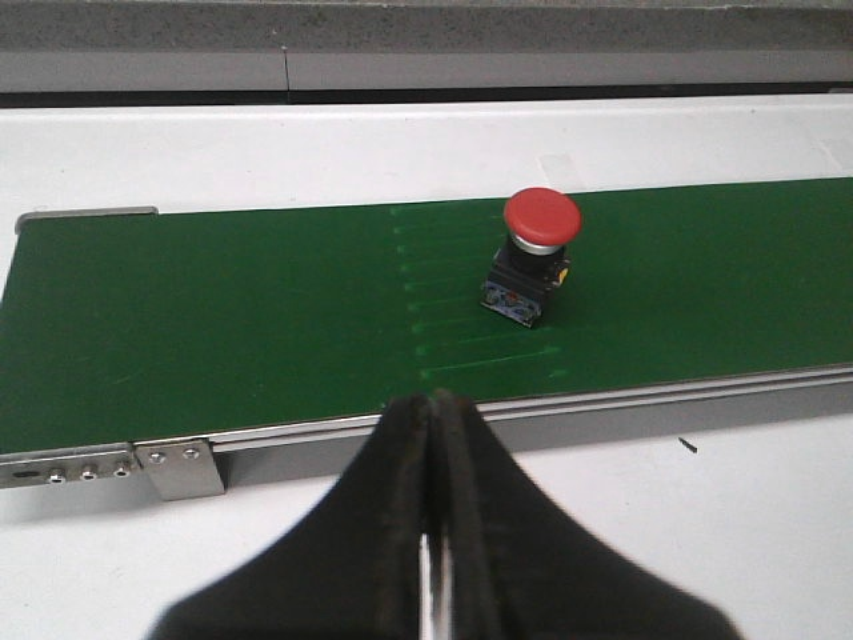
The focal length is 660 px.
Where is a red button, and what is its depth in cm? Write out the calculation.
Position in the image: (543, 216)
Edge pixels: (504, 211), (580, 222)
Apparent size = √((580 - 504)² + (222 - 211)²) = 77 px
Real size ≈ 3.8 cm
Distance = focal length × real size / apparent size = 660 × 3.8 / 77 = 32.6 cm
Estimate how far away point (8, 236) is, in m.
0.462
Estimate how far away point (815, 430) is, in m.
0.431
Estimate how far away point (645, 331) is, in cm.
37.9
